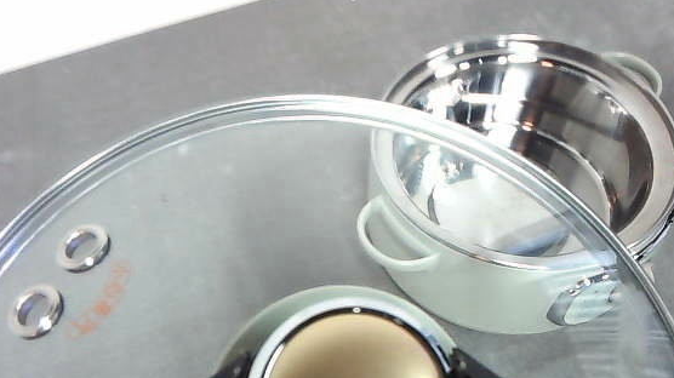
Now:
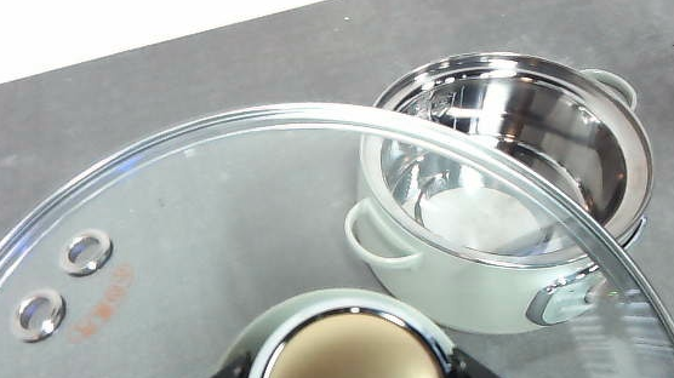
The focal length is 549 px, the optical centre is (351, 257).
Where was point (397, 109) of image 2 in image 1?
[409, 97]
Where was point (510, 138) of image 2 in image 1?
[529, 127]
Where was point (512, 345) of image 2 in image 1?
[530, 345]
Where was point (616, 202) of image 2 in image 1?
[642, 198]
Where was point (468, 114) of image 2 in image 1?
[484, 100]
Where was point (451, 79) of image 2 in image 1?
[466, 64]
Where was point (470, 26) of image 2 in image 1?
[482, 4]
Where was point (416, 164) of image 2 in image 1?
[428, 154]
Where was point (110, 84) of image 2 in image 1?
[108, 73]
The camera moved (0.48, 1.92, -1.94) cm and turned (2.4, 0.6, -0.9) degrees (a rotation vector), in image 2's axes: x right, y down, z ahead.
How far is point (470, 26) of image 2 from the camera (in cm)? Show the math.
In image 1: (482, 4)
Lens distortion: small
Without the rotation = (482, 4) rotated by (-2.4, -0.6, 0.9) degrees = (477, 34)
Parallax in y = 34 − 26 = 8 px, too small to triangulate
Depth by eye ≈ 75.6 cm
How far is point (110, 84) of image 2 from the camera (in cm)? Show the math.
In image 1: (108, 73)
Lens distortion: small
Without the rotation = (108, 73) rotated by (-2.4, -0.6, 0.9) degrees = (107, 94)
Parallax in y = 94 − 84 = 10 px
Pixels from centre = 94 − 257 = -163 px
Depth = (focal length × move down − pixels from centre × move ahead) ÷ parallax = (549 × 1.92 − (-163) × (-1.94)) ÷ 10 = (1054.08 − 316.22) ÷ 10 = 737.86 ÷ 10 = 73.8 cm
